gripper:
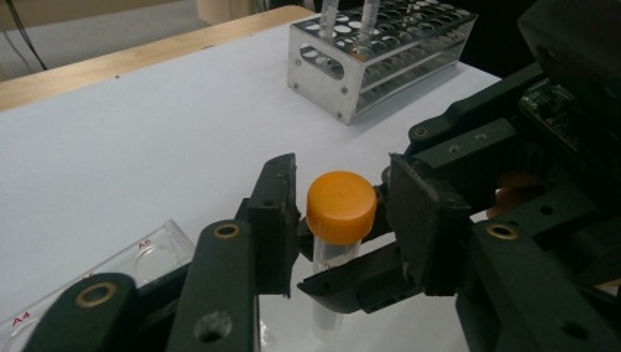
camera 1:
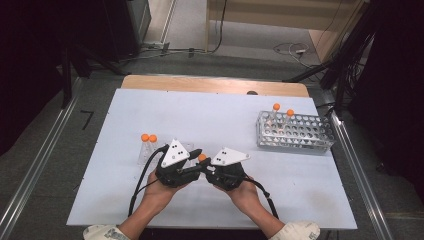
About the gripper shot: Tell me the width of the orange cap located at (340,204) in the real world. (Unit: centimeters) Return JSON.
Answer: {"answer_cm": 2.0}
